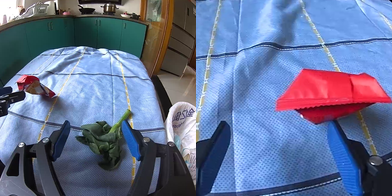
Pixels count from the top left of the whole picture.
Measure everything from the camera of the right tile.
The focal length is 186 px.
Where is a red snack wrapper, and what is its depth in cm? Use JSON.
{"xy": [333, 94], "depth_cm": 10.3}
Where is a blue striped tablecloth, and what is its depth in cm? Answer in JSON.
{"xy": [255, 29], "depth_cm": 25.9}
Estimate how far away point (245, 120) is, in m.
0.164
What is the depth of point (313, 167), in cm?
13.6
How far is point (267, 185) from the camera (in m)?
0.126
